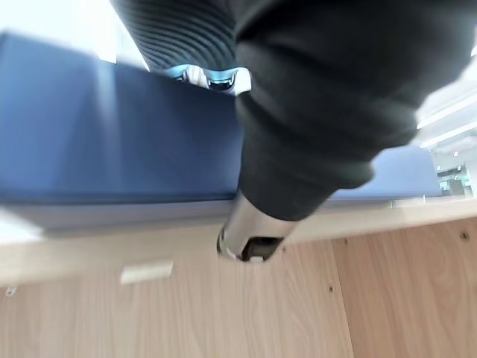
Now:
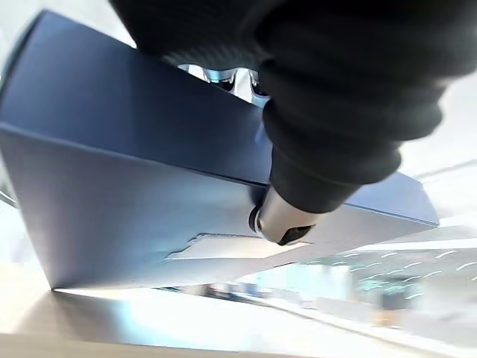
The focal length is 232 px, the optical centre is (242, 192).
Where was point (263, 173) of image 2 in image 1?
moved
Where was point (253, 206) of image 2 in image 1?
moved
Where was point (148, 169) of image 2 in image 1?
moved
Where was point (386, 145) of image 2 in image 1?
on the gripper
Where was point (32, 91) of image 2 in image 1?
out of view
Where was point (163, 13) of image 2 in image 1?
on the gripper
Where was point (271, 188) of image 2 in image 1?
on the gripper
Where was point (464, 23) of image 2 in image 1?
on the gripper
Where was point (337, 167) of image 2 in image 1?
on the gripper
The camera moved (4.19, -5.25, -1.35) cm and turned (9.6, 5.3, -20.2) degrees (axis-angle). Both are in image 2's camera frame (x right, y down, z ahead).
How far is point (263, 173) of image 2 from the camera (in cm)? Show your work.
Match in image 1: it moved, so can't triangulate
Depth ≈ 9.8 cm
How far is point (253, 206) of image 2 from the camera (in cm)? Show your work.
Match in image 1: it moved, so can't triangulate
Depth ≈ 11.2 cm
